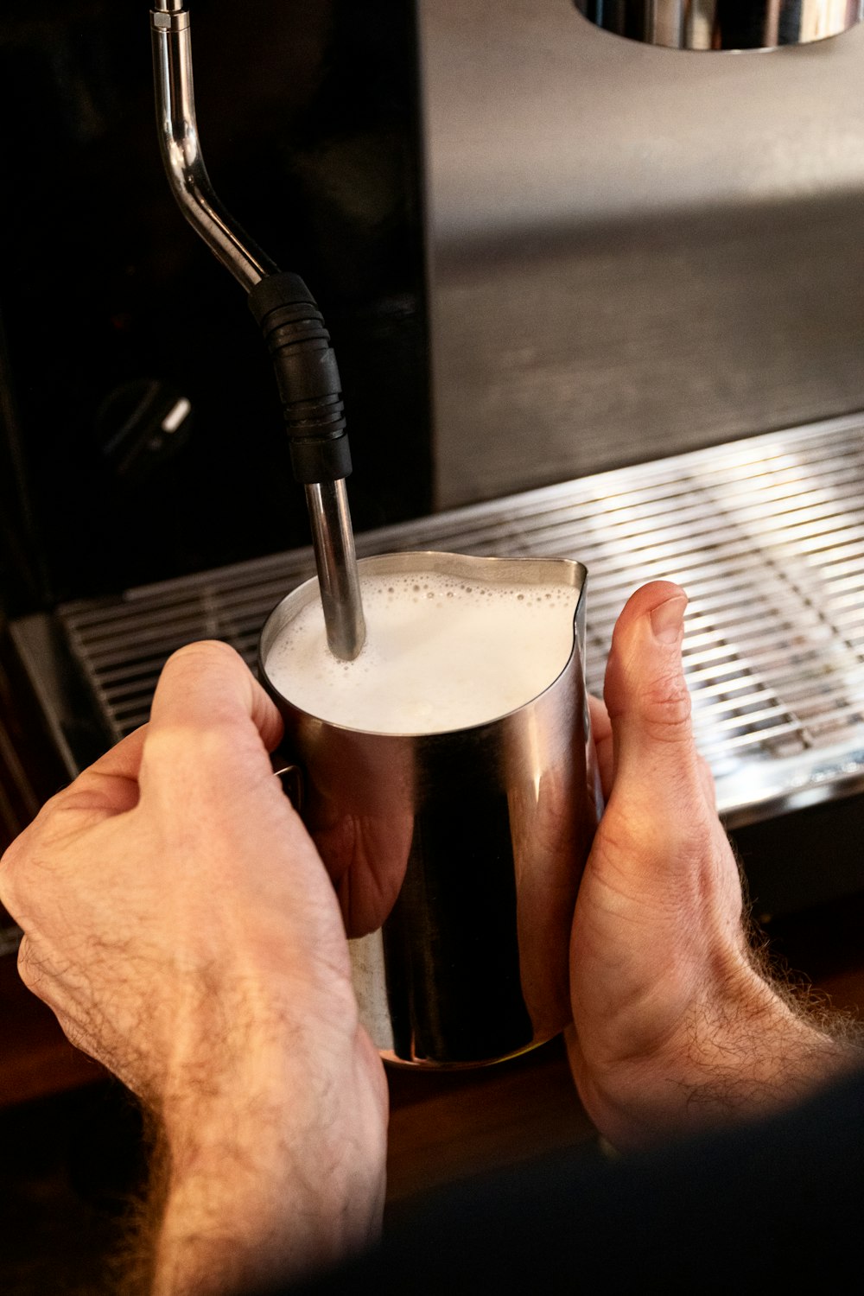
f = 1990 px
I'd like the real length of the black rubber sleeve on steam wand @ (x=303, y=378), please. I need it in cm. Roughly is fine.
6 centimeters
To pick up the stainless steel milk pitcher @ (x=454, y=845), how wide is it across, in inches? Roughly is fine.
3 inches
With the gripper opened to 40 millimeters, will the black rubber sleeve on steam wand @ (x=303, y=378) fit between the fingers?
yes
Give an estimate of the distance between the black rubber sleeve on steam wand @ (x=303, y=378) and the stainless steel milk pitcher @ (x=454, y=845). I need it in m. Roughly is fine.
0.13 meters
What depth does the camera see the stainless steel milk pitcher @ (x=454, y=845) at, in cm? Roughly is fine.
53 centimeters
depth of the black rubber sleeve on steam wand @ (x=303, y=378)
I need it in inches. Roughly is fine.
22 inches
